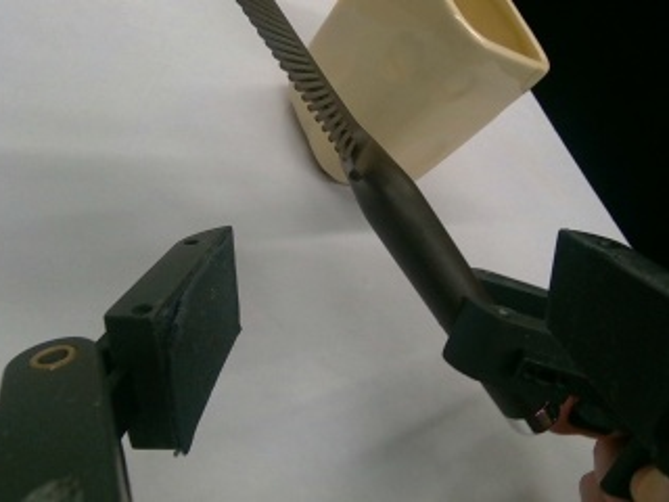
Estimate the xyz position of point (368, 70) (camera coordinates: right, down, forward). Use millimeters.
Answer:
(17, -86, 216)

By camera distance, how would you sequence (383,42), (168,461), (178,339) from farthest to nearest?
(383,42) > (168,461) > (178,339)

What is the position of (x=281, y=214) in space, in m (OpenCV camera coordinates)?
(-0.027, -0.019, 0.233)

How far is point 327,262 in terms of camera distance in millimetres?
235

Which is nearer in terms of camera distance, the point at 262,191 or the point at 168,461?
the point at 168,461

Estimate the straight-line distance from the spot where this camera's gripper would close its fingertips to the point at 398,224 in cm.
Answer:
2.6

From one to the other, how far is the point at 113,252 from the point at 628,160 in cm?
124.3

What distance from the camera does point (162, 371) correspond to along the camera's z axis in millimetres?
70

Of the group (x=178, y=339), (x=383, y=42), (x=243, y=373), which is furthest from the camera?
(x=383, y=42)

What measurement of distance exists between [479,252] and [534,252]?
0.235 feet

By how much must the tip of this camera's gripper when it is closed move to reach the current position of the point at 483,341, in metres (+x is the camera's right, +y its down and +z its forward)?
(0.033, 0.026, 0.026)

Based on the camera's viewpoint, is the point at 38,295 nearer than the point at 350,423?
Yes

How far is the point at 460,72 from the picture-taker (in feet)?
0.63

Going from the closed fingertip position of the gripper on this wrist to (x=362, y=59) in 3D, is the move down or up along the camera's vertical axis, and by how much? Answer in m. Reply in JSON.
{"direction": "up", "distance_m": 0.094}

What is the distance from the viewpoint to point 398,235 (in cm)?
13.5

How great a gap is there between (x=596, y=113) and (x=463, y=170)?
99.8cm

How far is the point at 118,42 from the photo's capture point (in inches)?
8.91

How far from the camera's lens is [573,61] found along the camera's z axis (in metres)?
1.15

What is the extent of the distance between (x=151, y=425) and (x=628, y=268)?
0.272ft

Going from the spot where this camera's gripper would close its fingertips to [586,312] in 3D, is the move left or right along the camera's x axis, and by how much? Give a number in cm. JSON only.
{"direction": "right", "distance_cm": 3.5}

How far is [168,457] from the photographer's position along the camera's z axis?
0.15m

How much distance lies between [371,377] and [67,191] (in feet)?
0.50

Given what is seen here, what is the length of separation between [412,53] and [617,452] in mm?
174

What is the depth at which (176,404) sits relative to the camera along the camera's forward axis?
0.07m

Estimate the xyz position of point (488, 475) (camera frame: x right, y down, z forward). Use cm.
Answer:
(7.8, 11.5, 22.8)

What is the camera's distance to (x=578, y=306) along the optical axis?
0.09 m

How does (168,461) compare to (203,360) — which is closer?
(203,360)
